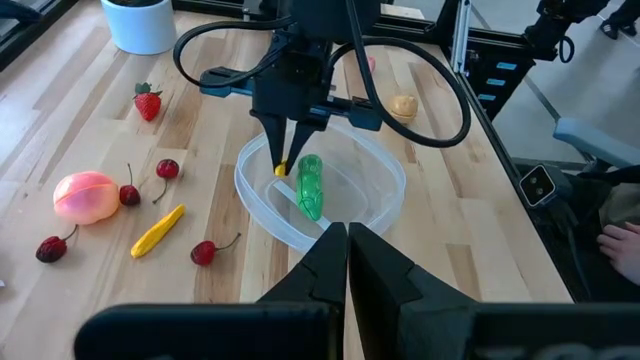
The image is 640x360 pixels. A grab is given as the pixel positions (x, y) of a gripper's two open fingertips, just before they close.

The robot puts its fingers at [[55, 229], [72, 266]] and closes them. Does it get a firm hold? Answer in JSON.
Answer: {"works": false, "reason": "blocked"}

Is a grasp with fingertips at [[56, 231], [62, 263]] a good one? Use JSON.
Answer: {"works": false, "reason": "blocked"}

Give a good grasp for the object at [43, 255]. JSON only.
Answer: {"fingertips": [[33, 248], [75, 256]]}

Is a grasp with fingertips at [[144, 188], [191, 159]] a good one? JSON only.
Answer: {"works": true}

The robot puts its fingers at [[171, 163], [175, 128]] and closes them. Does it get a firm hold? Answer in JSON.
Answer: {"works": false, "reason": "misses"}

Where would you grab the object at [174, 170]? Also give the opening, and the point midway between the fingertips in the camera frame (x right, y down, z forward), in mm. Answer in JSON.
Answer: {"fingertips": [[166, 194], [172, 153]], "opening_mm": 63, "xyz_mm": [-180, -12, 380]}

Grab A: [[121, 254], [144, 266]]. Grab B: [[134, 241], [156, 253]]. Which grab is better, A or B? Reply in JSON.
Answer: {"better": "B", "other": "slips"}

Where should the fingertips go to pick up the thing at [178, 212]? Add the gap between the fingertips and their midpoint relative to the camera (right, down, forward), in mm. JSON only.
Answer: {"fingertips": [[148, 224], [173, 240]], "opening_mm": 34, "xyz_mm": [-167, 51, 334]}

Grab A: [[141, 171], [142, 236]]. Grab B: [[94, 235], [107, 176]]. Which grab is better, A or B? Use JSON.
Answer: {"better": "B", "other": "slips"}

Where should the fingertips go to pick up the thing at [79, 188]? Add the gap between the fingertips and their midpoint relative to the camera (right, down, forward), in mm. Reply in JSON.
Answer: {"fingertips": [[63, 233], [112, 177]], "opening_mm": 74, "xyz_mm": [-238, 21, 329]}

